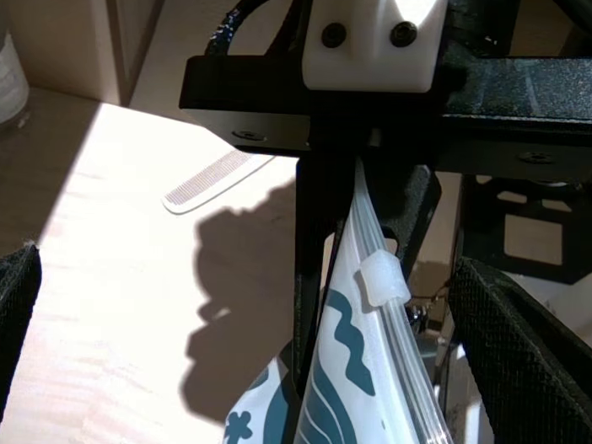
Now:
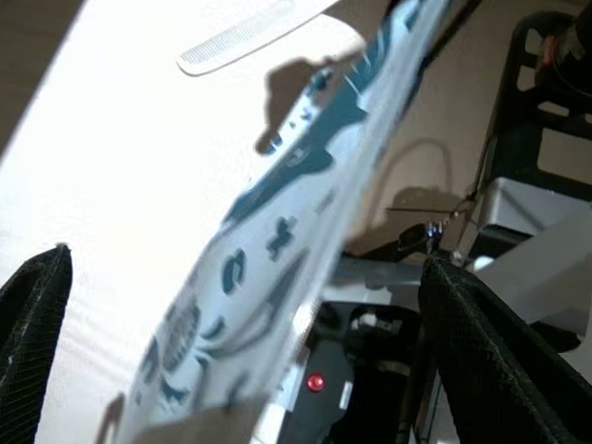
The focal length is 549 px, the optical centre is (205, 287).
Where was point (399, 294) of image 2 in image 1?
hidden
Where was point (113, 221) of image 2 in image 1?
[115, 355]
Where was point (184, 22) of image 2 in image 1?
[166, 166]
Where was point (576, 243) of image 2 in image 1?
hidden
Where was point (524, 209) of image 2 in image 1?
hidden
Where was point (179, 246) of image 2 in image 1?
[176, 374]
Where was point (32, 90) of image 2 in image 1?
[35, 240]
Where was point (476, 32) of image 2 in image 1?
hidden
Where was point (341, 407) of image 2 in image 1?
out of view
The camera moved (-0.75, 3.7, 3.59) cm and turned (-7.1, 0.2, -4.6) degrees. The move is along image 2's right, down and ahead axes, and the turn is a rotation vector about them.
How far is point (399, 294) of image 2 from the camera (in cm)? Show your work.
In image 1: hidden, so can't triangulate
Depth by eye ~ 89.5 cm
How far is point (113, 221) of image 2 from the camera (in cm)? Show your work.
In image 1: (115, 355)
Lens distortion: small
Without the rotation = (115, 355) rotated by (7.1, -0.2, 4.6) degrees = (111, 279)
Shift in y = 279 - 221 = 58 px
Pixels from centre = 279 - 287 = -8 px
Depth = (focal length * move down - pixels from centre * move ahead) / shift = (549 * 3.7 - (-8) * 3.59) / 58 = (2031.3 - (-28.72)) / 58 = 2060.02 / 58 = 35.5 cm
